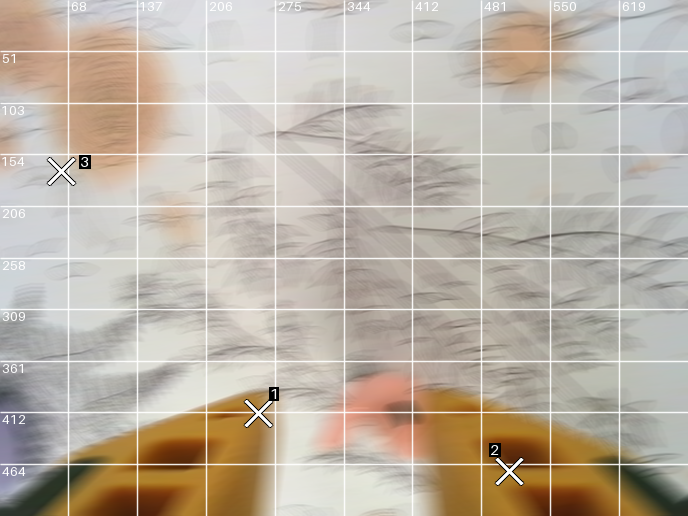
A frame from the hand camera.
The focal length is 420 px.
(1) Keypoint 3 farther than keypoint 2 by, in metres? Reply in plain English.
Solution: How much farther keypoint 3 is than keypoint 2 from the camera: 0.080 metres.
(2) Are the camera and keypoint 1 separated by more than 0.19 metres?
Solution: Nope
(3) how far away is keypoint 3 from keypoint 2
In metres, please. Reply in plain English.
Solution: Measured point to point, keypoint 2 and keypoint 3 are 0.155 metres apart.
